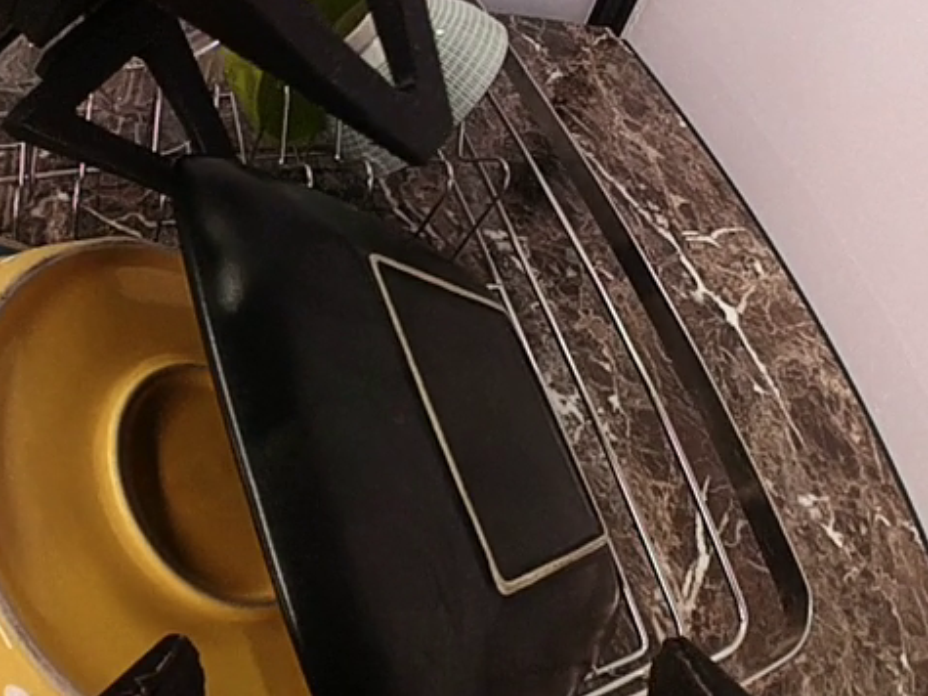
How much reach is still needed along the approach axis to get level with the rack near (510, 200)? That'd be 35.9 cm.
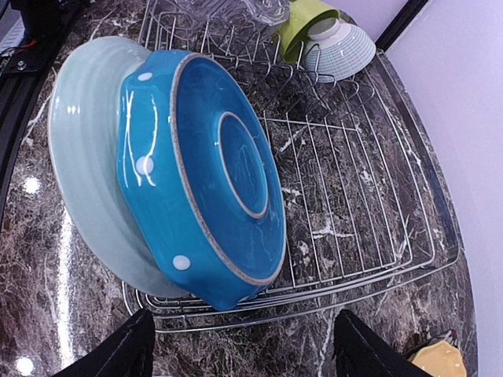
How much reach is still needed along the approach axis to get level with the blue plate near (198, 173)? That'd be 6.2 cm.
